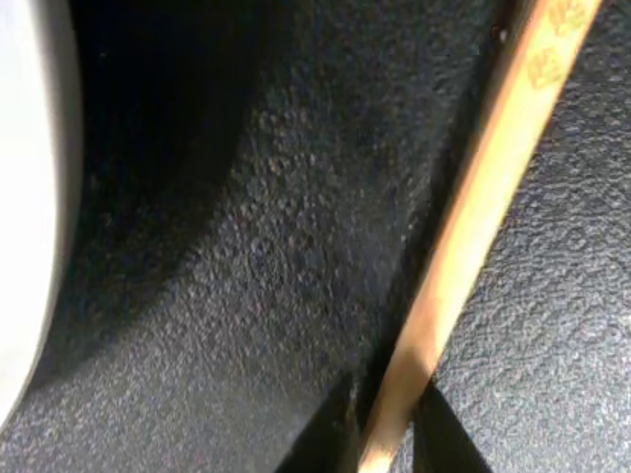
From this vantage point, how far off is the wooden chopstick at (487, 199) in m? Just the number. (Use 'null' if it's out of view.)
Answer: 0.071
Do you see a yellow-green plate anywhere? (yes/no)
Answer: no
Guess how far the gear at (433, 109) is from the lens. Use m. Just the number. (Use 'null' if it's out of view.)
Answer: null
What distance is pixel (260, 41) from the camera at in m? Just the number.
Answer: 0.075
